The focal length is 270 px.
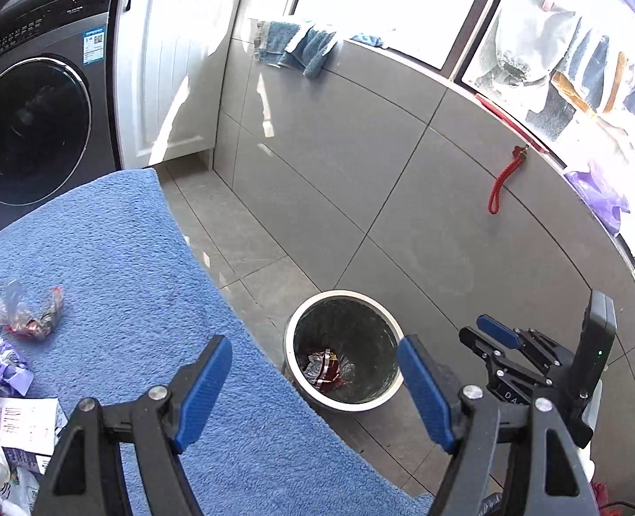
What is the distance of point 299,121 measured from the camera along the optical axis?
2.104ft

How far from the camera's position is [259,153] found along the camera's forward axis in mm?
822

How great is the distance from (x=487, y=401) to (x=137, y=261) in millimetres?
310

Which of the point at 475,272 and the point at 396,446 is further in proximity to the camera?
the point at 396,446

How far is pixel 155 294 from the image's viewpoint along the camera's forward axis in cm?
23.1

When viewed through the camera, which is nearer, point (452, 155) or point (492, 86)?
point (452, 155)

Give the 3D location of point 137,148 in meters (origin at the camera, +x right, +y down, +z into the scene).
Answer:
(-0.656, -0.405, 0.769)

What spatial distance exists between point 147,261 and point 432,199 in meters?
0.474

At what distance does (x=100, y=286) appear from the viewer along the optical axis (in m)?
0.213

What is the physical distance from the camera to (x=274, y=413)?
0.199m

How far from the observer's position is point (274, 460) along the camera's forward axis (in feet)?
0.569

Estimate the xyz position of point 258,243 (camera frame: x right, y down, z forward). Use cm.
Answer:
(-20.6, -5.1, 93.6)

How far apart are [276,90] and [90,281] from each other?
0.671m

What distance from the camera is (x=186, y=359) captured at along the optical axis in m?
0.206

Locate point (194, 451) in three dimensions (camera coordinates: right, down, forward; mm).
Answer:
(-98, 154, 159)

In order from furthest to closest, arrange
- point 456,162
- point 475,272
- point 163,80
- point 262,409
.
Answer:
point 163,80 > point 475,272 > point 456,162 > point 262,409

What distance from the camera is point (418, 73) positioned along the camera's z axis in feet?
1.237

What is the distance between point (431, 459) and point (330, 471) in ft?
2.285

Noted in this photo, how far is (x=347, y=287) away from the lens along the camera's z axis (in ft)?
2.528

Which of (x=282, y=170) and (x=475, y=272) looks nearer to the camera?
(x=475, y=272)

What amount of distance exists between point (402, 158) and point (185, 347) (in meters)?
0.481

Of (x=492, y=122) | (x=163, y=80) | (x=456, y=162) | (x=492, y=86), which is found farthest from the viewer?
(x=163, y=80)

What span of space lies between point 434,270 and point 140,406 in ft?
1.845
